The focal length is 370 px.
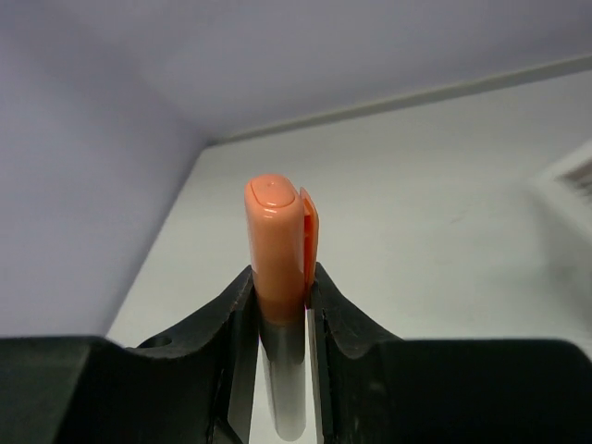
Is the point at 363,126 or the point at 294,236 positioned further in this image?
the point at 363,126

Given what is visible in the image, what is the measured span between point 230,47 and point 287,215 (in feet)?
1.947

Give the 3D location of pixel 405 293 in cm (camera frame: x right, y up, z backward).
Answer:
(11.7, -7.5, -39.7)

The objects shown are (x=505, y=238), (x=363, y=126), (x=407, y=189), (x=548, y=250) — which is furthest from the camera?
(x=363, y=126)

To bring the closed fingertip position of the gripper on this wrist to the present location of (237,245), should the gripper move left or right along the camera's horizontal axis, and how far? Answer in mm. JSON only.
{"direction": "left", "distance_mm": 97}

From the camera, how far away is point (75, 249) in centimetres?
71.9

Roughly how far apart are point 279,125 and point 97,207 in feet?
1.349

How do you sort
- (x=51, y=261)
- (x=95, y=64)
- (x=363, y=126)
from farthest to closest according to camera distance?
(x=95, y=64) → (x=51, y=261) → (x=363, y=126)

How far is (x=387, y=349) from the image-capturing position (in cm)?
3.7

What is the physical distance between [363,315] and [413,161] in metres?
0.428

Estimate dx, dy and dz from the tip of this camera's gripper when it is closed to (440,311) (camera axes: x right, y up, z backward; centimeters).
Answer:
(14.9, -6.8, -21.7)

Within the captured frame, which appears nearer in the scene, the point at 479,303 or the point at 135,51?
the point at 479,303

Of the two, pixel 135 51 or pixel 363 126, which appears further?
pixel 135 51

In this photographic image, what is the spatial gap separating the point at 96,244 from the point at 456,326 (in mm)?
695

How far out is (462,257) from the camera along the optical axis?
0.380m

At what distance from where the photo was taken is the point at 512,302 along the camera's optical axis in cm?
33.1

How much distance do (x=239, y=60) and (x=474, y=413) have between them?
0.670m

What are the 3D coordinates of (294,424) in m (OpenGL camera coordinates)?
(-0.001, -0.087, -0.159)

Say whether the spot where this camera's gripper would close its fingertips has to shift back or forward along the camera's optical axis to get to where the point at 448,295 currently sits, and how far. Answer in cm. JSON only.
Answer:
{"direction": "forward", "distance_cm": 22.0}

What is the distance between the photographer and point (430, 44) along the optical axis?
18.79 inches

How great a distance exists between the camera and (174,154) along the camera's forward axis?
0.874 metres

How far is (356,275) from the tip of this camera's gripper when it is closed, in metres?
0.312

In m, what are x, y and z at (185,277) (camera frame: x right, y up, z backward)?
(-0.205, -0.095, -0.665)

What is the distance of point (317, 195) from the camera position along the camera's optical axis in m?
0.563

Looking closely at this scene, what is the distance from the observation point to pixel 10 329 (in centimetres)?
64.2

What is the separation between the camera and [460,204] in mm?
412

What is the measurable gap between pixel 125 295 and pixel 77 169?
0.281 metres
